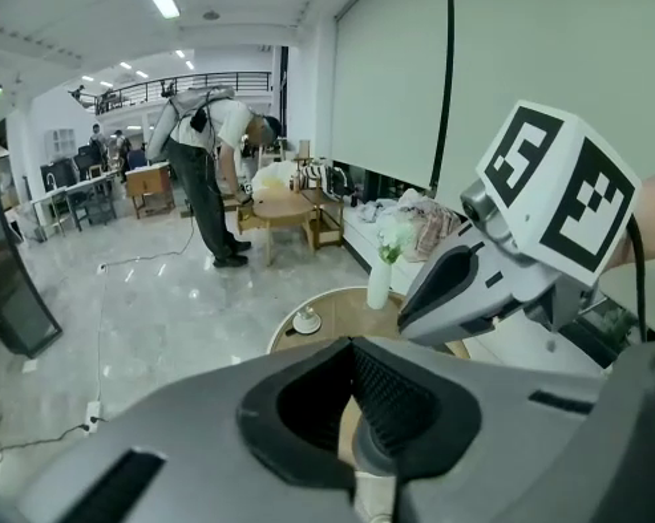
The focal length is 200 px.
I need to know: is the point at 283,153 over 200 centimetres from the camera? yes
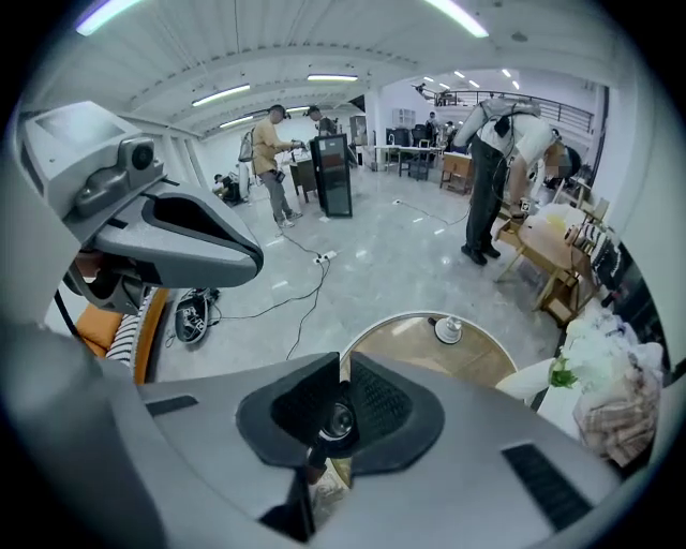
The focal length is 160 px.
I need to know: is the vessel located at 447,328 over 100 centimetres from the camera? no
